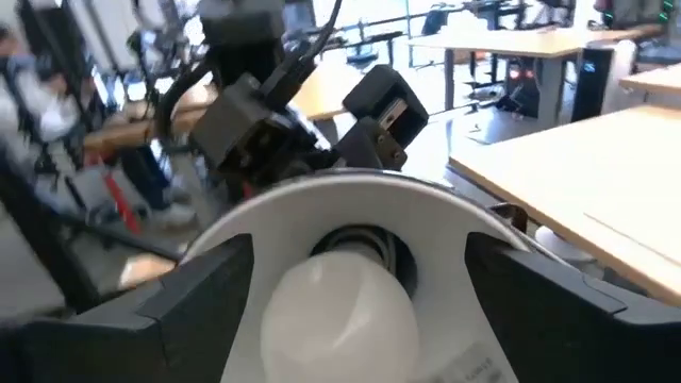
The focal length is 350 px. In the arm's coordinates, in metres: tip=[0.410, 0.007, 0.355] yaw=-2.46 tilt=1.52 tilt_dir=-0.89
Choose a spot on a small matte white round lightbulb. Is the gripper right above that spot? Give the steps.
Small matte white round lightbulb: pixel (334, 309)
Spot straight below the gripper: (378, 295)
Gap right in the picture ≈ -0.015 m
Gap up in the picture ≈ -0.003 m
Picture right, in the arm's axes = (cos(yaw), sin(yaw)) = (cos(-2.46), sin(-2.46)) = (-0.777, -0.630)
Picture up, in the arm's axes = (-sin(yaw), cos(yaw)) = (0.630, -0.777)
Move = gap right * picture right + gap up * picture up = -0.015 * (-0.777, -0.630) + (-0.003) * (0.630, -0.777) = (0.010, 0.012) m
Goal = tip + move = (0.410, 0.007) + (0.010, 0.012) = (0.420, 0.019) m
Distance to move = sqrt(0.010^2 + 0.012^2) = 0.016 m
Lined up (within 0.02 m)? 0.016 < 0.02, so yes
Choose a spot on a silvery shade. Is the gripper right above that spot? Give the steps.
Silvery shade: pixel (351, 197)
Spot straight below the gripper: (378, 295)
Gap right in the picture ≈ -0.004 m
Gap up in the picture ≈ 0.011 m
Picture right, in the arm's axes = (cos(yaw), sin(yaw)) = (cos(-2.46), sin(-2.46)) = (-0.777, -0.630)
Picture up, in the arm's axes = (-sin(yaw), cos(yaw)) = (0.630, -0.777)
Move = gap right * picture right + gap up * picture up = -0.004 * (-0.777, -0.630) + 0.011 * (0.630, -0.777) = (0.010, -0.006) m
Goal = tip + move = (0.410, 0.007) + (0.010, -0.006) = (0.420, 0.001) m
Distance to move = sqrt(0.010^2 + (-0.006)^2) = 0.012 m
Lined up (within 0.02 m)? 0.012 < 0.02, so yes
